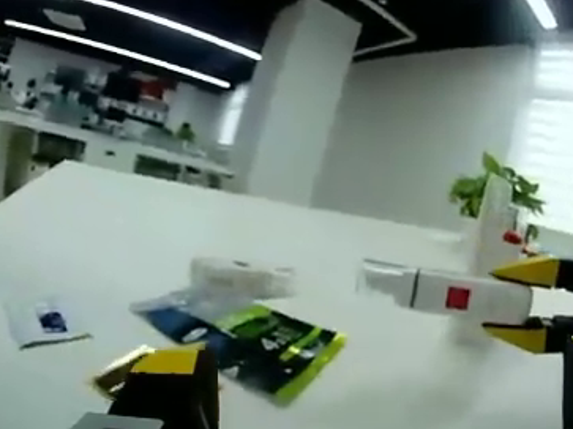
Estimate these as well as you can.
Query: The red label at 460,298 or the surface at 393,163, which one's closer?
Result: It looks like the red label at 460,298 is nearer.
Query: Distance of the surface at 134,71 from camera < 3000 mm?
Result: No
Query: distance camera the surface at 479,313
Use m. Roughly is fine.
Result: 0.18 m.
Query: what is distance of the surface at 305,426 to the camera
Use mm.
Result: It's roughly 171 mm from the lens.
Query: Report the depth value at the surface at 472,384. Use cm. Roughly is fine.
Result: About 23 cm from the camera.
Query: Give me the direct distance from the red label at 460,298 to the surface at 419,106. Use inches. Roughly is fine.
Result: It comes to 130 in.
